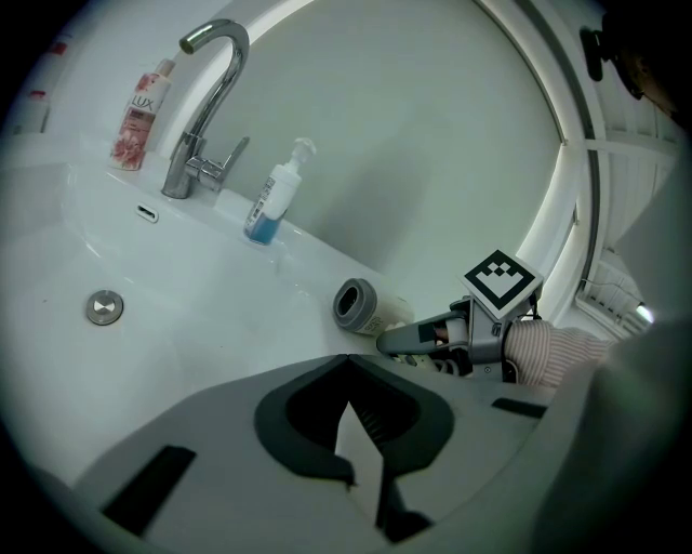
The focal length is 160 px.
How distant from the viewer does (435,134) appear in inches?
15.23

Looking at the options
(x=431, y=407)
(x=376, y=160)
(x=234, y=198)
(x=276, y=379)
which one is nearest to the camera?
(x=431, y=407)

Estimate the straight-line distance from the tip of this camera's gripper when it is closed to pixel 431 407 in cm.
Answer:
6.6

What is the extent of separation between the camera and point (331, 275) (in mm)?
345

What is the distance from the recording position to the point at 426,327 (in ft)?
0.53

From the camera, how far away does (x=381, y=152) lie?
1.283ft

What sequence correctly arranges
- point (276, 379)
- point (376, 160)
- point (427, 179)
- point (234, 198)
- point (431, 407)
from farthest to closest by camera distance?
point (427, 179)
point (376, 160)
point (234, 198)
point (276, 379)
point (431, 407)

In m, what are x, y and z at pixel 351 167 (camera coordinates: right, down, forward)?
(0.014, -0.301, 0.397)

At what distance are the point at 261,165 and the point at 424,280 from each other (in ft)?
2.21

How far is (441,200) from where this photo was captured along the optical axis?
19.26 inches

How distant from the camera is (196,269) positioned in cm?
16.5

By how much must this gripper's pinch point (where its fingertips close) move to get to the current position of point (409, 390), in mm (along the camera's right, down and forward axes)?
(20, -3, -48)

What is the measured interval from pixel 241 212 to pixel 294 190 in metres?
0.12

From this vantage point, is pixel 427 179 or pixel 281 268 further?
pixel 427 179

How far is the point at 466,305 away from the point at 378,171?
42.9cm

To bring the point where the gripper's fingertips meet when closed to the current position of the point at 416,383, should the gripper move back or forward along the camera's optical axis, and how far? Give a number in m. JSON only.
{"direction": "back", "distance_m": 0.042}

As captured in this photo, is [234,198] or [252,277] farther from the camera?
[234,198]

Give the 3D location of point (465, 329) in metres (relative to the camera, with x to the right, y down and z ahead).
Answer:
(0.120, 0.053, 0.140)

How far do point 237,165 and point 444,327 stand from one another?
0.55 m

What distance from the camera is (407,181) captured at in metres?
0.44

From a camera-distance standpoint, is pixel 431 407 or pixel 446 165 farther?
pixel 446 165

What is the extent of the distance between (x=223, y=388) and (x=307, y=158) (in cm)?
28.1

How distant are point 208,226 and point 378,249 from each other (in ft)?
1.47

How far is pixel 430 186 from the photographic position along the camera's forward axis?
0.46 meters

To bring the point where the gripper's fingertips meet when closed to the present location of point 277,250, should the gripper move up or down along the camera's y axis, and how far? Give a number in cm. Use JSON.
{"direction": "up", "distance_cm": 10.2}

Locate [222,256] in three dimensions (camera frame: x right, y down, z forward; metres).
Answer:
(-0.179, -0.029, 0.201)

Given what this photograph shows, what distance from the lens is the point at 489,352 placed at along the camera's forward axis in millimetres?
112
